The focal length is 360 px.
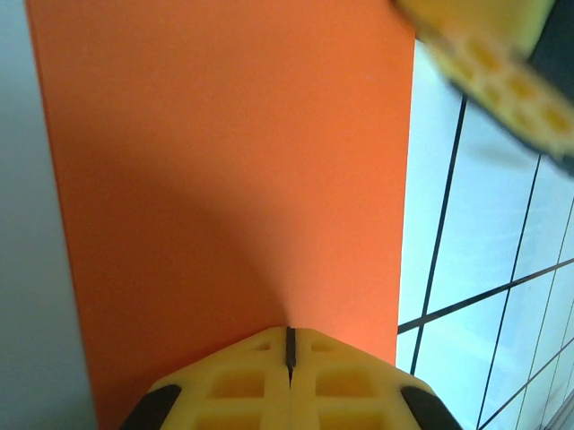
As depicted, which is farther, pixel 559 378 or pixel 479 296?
pixel 559 378

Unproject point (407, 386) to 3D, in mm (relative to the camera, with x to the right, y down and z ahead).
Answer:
(22, 31, 64)

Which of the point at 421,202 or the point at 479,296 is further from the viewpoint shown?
the point at 479,296

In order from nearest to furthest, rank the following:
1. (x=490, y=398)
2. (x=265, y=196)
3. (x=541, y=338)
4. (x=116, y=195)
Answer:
1. (x=116, y=195)
2. (x=265, y=196)
3. (x=490, y=398)
4. (x=541, y=338)

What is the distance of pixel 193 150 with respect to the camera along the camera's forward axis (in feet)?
0.225

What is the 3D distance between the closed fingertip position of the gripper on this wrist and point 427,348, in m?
0.088

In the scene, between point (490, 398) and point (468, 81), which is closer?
point (468, 81)

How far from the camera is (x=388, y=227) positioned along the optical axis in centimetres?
11.6

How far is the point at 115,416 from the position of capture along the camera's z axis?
70 mm

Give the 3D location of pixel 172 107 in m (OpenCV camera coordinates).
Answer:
(-0.020, -0.020, 0.064)

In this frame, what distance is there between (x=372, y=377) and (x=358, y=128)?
0.205 feet

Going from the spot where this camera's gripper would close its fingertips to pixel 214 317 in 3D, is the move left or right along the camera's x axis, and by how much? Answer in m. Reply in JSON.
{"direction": "left", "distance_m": 0.017}

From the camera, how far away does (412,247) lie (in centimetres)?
12.8

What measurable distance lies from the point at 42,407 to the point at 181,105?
5.8 cm

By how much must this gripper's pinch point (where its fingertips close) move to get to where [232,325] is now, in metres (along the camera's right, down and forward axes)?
(-0.014, -0.009, -0.010)

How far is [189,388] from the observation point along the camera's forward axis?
6.4 centimetres

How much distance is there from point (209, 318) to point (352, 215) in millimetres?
49

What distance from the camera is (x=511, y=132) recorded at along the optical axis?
112 millimetres

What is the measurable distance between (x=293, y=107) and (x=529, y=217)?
18.9 centimetres

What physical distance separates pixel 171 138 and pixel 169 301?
0.107 feet

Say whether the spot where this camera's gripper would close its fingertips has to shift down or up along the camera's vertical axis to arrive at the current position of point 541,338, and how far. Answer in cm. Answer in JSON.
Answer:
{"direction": "down", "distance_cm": 6.5}

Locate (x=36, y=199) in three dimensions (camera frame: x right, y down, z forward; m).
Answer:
(-0.038, -0.003, 0.054)

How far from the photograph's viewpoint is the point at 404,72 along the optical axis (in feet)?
0.342

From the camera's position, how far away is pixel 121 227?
0.207ft

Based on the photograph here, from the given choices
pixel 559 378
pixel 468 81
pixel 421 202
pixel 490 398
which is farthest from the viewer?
pixel 559 378

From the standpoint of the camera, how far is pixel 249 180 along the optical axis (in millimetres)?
78
